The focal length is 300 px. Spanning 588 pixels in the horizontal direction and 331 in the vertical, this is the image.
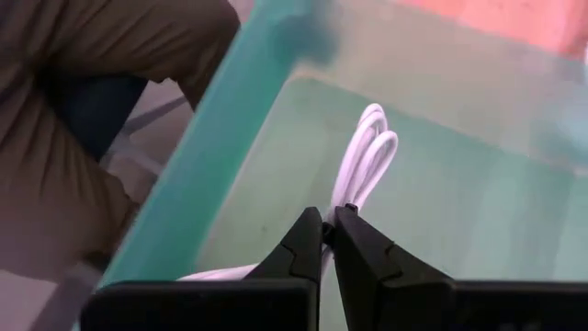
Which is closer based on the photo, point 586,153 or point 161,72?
point 586,153

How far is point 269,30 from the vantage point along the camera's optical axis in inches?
5.91

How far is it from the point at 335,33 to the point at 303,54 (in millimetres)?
25

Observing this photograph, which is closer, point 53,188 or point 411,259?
point 411,259

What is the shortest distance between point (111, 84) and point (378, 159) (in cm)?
54.5

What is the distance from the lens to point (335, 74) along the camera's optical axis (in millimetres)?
188

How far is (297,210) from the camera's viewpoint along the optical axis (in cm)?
16.5

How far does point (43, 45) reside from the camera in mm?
423

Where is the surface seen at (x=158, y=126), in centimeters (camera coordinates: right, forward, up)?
(-43.0, 92.4, 12.6)

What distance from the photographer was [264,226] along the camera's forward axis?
6.40 inches

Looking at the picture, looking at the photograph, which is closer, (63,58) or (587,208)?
(587,208)

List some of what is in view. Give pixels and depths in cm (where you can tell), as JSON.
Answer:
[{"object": "translucent green bin", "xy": [230, 157], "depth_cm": 15.9}, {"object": "white cable", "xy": [368, 157]}]

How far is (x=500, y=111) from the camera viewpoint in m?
0.177

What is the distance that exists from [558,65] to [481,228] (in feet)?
0.392

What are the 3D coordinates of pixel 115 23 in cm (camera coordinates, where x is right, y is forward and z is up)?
(-27.0, 43.9, 21.4)

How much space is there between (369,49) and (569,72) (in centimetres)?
12.4

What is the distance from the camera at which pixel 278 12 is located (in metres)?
0.152

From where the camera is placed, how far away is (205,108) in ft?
0.396
